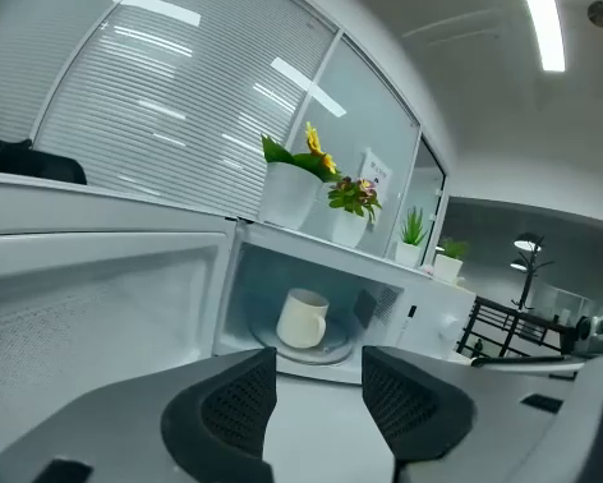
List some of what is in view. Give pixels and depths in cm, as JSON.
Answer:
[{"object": "cream cup", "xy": [302, 320], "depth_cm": 31.6}]

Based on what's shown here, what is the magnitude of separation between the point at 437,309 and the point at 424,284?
0.050 metres

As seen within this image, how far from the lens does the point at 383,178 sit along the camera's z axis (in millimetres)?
1334

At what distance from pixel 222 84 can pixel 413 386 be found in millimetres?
1087

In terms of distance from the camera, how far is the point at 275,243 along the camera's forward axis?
0.282 m

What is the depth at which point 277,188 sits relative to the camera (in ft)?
1.016

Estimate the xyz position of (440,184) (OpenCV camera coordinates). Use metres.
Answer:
(1.707, -0.741, 2.016)

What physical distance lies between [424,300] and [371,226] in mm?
1131

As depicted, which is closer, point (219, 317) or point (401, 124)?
point (219, 317)

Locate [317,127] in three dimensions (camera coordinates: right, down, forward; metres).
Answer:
(0.079, -0.642, 0.997)

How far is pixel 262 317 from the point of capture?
41.5 centimetres

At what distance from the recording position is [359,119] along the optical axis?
1138 millimetres

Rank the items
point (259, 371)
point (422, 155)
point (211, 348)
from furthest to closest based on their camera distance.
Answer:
1. point (422, 155)
2. point (211, 348)
3. point (259, 371)

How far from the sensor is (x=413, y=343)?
0.928 ft

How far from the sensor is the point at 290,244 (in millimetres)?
283

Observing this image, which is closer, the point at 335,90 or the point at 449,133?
the point at 335,90

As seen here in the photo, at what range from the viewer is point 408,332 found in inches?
11.50

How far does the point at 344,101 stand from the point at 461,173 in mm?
1978
